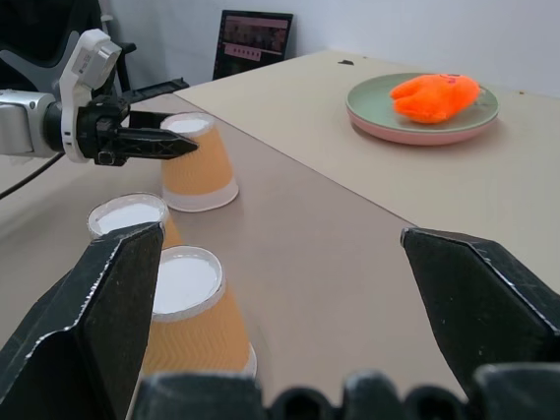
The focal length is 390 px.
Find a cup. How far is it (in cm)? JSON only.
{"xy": [199, 181], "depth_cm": 39.1}
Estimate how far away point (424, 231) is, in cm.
9.3
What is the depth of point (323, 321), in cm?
28.4
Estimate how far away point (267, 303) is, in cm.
30.1
